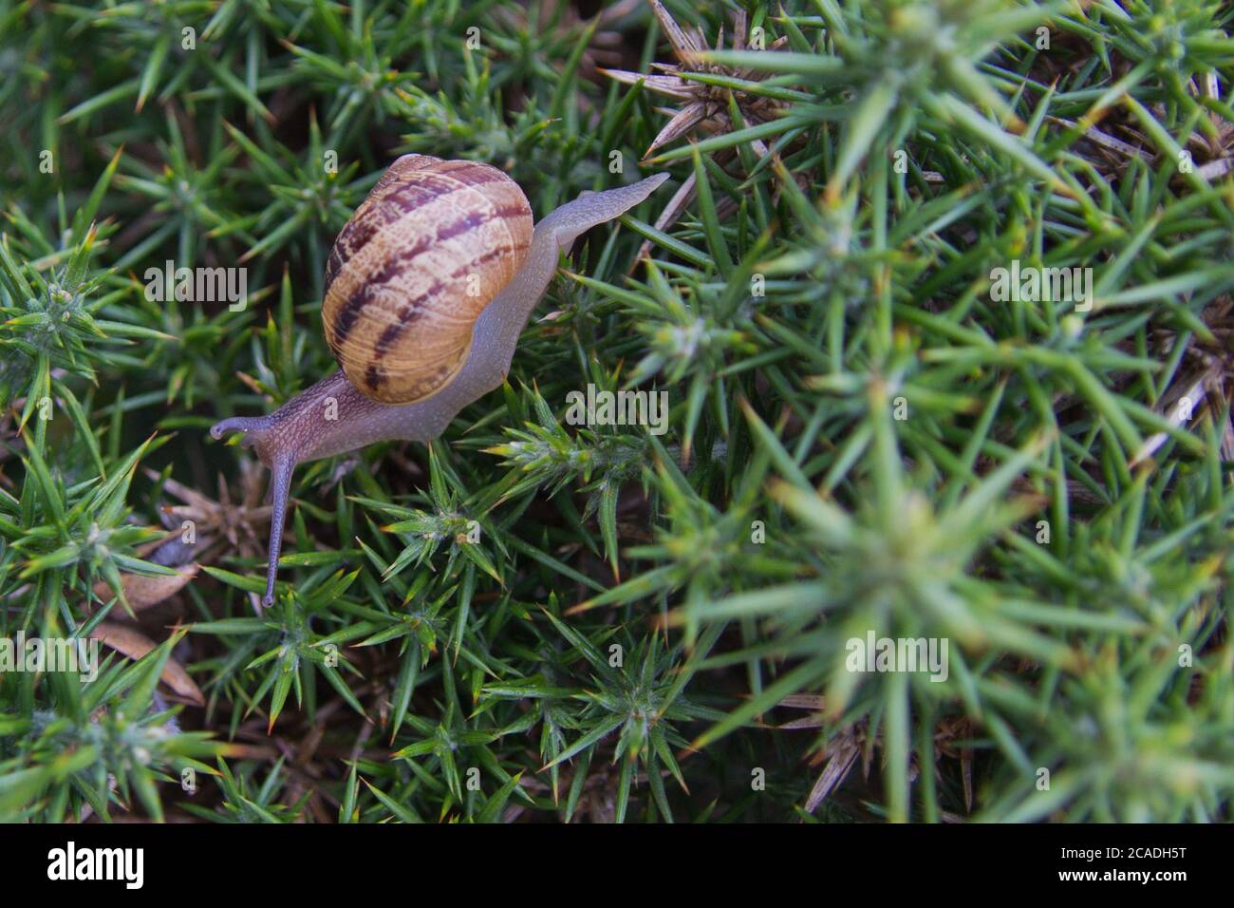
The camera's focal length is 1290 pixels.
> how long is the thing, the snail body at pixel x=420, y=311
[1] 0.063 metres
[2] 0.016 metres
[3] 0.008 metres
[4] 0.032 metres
[1]
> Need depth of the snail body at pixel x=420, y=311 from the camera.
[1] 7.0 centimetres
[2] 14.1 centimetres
[2]
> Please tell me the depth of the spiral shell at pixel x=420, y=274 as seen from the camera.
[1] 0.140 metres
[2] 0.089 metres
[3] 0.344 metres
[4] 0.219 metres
[1]
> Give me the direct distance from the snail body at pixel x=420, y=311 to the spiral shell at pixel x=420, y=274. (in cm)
0.4 centimetres
